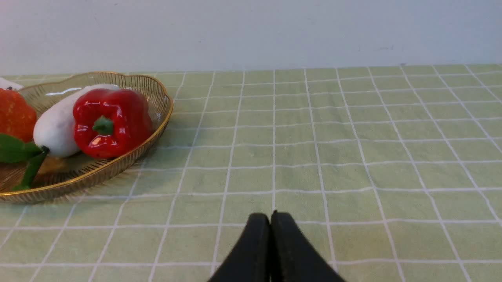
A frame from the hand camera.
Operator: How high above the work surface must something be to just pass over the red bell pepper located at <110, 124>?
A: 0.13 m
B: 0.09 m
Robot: B
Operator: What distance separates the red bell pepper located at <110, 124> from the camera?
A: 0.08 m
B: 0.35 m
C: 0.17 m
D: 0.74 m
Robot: B
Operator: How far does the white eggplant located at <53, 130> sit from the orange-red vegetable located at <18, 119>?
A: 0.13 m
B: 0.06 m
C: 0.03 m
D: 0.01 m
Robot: B
